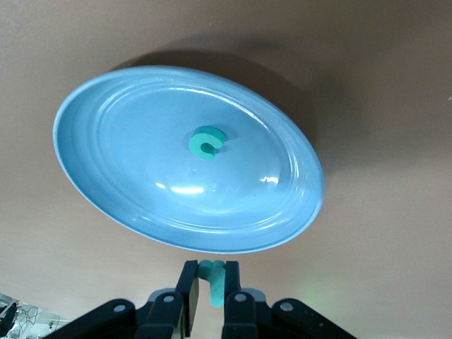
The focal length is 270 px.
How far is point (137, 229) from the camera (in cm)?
26.8
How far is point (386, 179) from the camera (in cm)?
20.2
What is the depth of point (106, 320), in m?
0.10
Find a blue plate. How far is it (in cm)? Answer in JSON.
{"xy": [126, 128], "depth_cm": 19.2}
